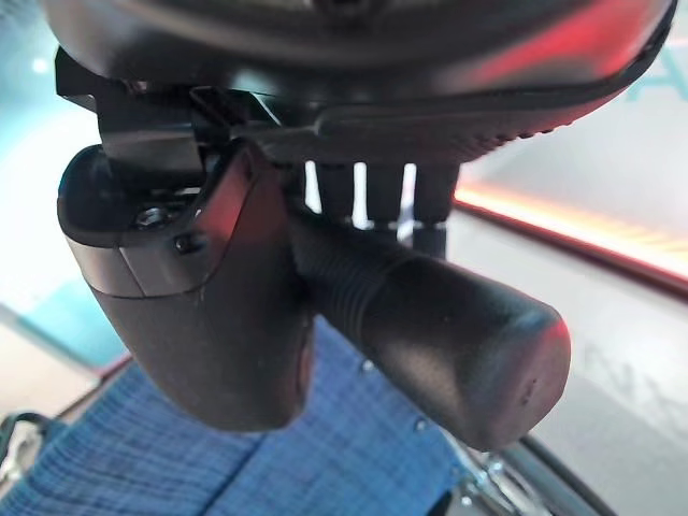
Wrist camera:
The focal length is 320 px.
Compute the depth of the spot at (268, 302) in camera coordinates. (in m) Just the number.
0.068
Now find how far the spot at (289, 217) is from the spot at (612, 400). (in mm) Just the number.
728
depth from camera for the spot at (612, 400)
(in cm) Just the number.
57.4
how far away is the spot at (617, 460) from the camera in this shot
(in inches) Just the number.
20.3
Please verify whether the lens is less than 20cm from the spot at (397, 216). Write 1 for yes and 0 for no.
1
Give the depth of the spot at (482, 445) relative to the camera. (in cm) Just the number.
6.4
